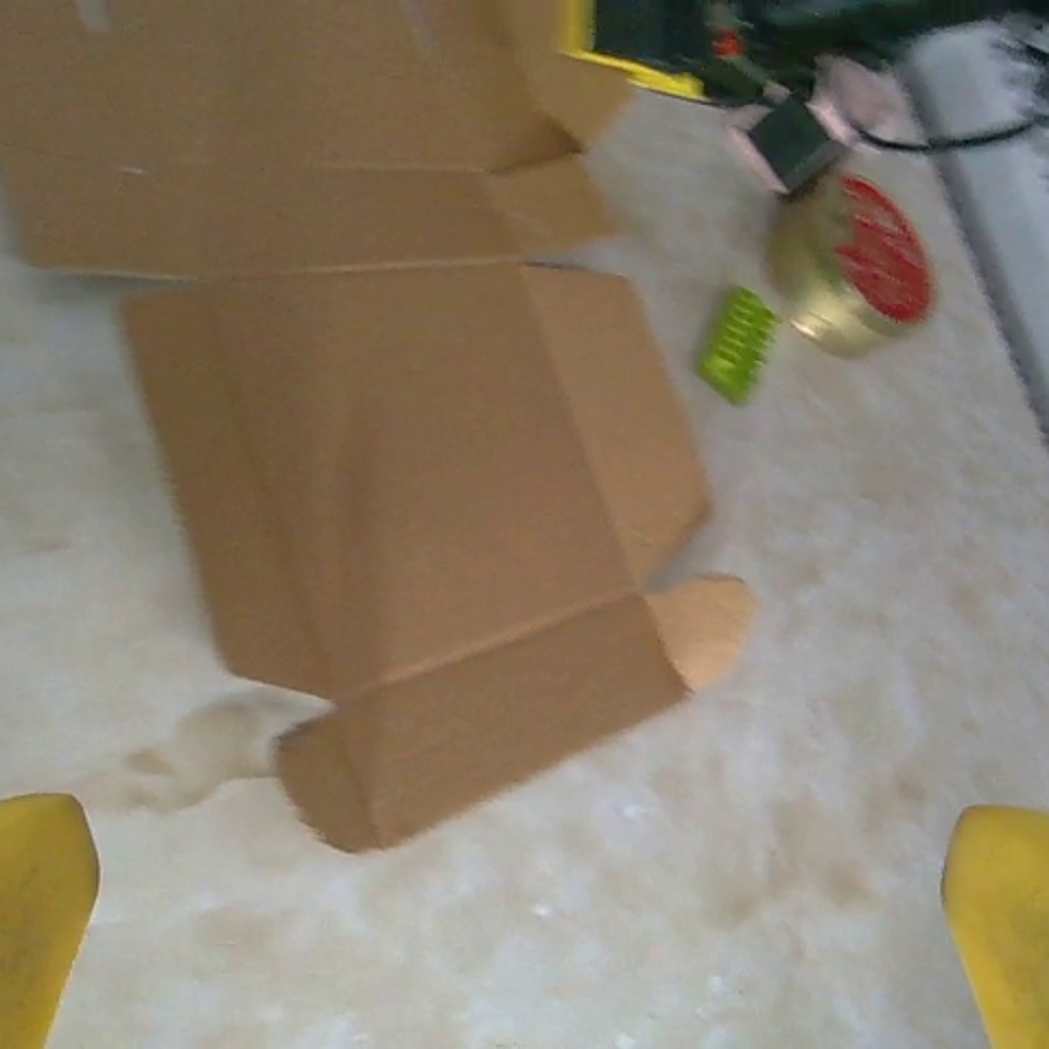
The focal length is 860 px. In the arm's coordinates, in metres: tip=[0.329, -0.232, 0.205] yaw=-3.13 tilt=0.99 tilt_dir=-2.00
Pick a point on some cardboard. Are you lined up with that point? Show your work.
Cardboard: at (427, 442)
Spot straight below the gripper: (153, 870)
Offset right in the image: about 0.075 m
Offset up in the image: about 0.155 m
Image right, in the arm's axes = (cos(yaw), sin(yaw)) = (cos(-3.13), sin(-3.13)) = (-1.000, -0.012)
Image up, in the arm's axes = (-sin(yaw), cos(yaw)) = (0.012, -1.000)
Move = offset right * image right + offset up * image up = 0.075 * (-1.000, -0.012) + 0.155 * (0.012, -1.000) = (-0.073, -0.156) m
New position = tip + move = (0.329, -0.232) + (-0.073, -0.156) = (0.256, -0.388) m
Length of the move = sqrt((-0.073)^2 + (-0.156)^2) = 0.172 m
Lined up (within 0.02 m)? 0.172 >= 0.02, so no
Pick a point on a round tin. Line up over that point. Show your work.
Round tin: at (849, 263)
Spot straight below the gripper: (153, 870)
Offset right in the image: about 0.292 m
Offset up in the image: about 0.306 m
Image right, in the arm's axes = (cos(yaw), sin(yaw)) = (cos(-3.13), sin(-3.13)) = (-1.000, -0.012)
Image up, in the arm's axes = (-sin(yaw), cos(yaw)) = (0.012, -1.000)
Move = offset right * image right + offset up * image up = 0.292 * (-1.000, -0.012) + 0.306 * (0.012, -1.000) = (-0.288, -0.310) m
New position = tip + move = (0.329, -0.232) + (-0.288, -0.310) = (0.041, -0.542) m
Length of the move = sqrt((-0.288)^2 + (-0.310)^2) = 0.423 m
Lined up to begin with (within 0.02 m)? 0.423 >= 0.02, so no
